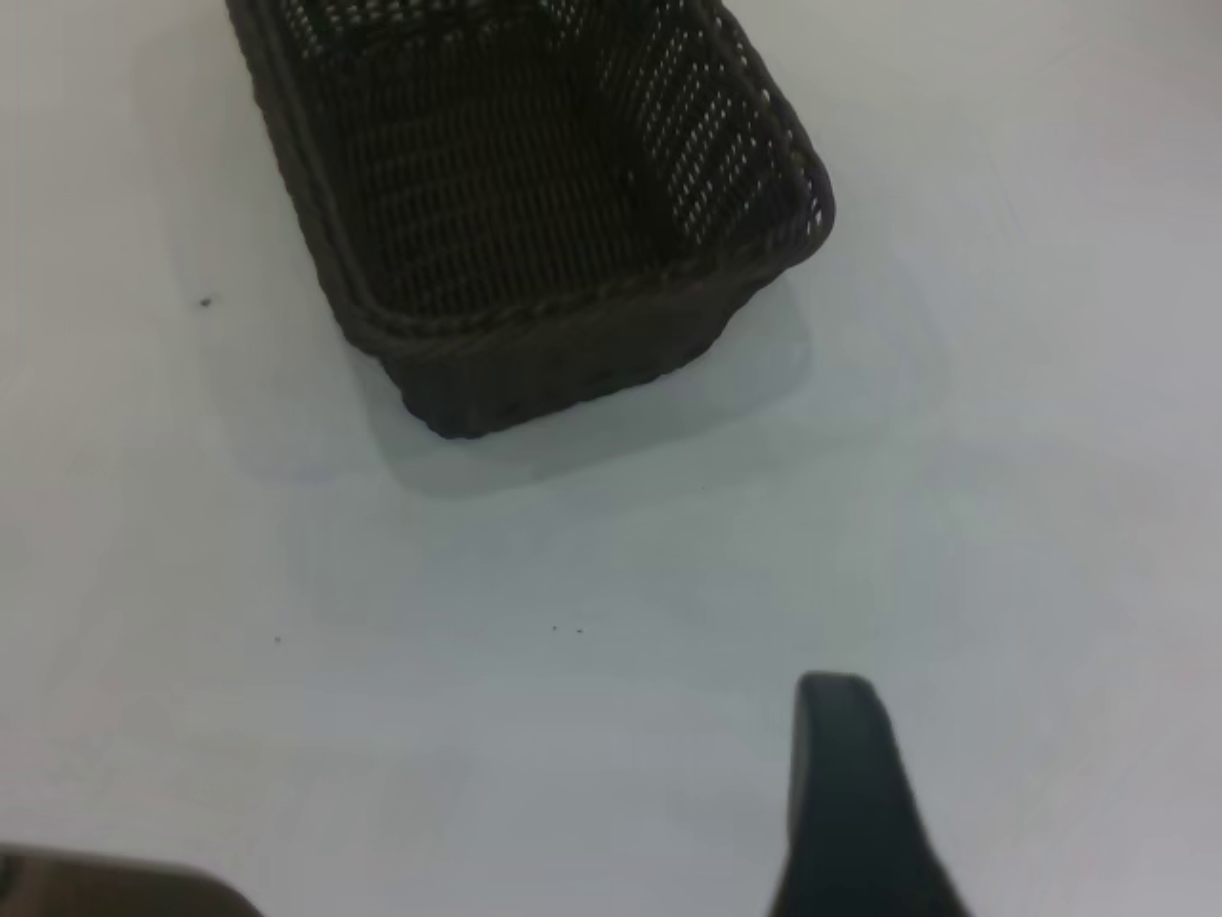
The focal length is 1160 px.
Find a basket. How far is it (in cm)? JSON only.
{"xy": [556, 373], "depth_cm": 45.3}
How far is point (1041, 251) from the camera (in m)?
0.56
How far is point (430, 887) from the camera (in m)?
0.41
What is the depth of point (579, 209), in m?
0.55
